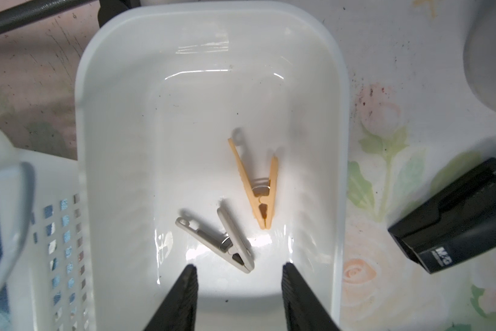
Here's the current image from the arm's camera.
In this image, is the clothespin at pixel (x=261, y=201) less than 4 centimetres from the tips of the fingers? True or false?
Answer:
false
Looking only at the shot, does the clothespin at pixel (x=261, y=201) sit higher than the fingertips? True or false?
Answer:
true
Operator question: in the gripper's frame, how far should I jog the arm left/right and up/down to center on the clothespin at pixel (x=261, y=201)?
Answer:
right: 2.2 centimetres, down: 2.5 centimetres
